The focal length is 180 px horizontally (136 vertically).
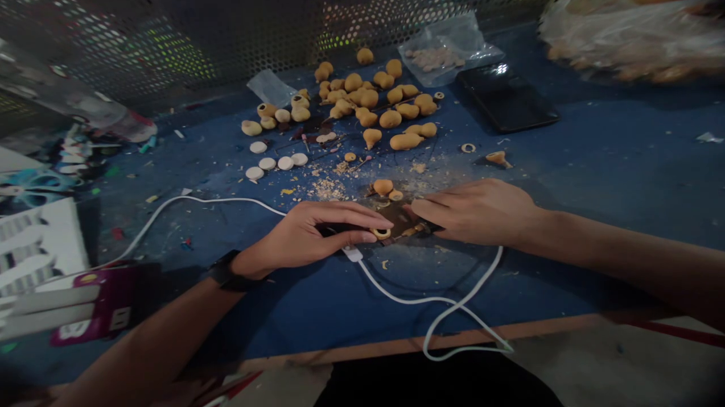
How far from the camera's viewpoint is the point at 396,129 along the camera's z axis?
28.5 cm

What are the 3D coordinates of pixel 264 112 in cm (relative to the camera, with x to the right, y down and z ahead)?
(-16.3, -20.0, 29.4)

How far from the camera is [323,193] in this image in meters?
0.251

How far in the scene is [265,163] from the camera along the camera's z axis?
0.273 m

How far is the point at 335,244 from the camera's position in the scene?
17.5cm

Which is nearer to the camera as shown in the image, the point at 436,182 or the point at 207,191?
the point at 436,182

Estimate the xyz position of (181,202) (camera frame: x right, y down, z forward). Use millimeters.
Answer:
(-286, -1, 269)

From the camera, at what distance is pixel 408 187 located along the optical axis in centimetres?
24.5

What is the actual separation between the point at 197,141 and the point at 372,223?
38.3 cm

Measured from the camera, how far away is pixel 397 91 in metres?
0.290

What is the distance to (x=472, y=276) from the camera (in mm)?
200

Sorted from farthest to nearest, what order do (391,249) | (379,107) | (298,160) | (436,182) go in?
(379,107), (298,160), (436,182), (391,249)

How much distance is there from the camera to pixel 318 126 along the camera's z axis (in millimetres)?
300

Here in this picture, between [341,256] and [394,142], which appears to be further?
[394,142]

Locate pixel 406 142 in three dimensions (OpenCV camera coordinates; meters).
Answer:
(0.060, -0.110, 0.253)

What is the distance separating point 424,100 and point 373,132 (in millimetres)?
105

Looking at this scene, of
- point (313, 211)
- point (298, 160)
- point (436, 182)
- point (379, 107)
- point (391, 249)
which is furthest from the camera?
point (379, 107)

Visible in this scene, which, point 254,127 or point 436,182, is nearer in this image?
point 436,182

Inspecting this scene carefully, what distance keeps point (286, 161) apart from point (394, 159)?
0.160 metres

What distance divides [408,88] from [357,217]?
296 mm

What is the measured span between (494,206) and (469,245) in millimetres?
82

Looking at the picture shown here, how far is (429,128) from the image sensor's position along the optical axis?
0.257m

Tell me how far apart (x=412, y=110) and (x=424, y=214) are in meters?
0.216
